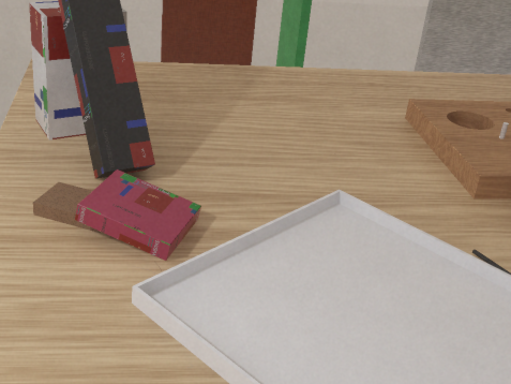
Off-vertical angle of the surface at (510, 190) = 0°
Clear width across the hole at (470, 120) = 5.2 centimetres
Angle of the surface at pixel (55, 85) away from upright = 0°
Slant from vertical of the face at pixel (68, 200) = 90°
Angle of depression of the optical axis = 29°
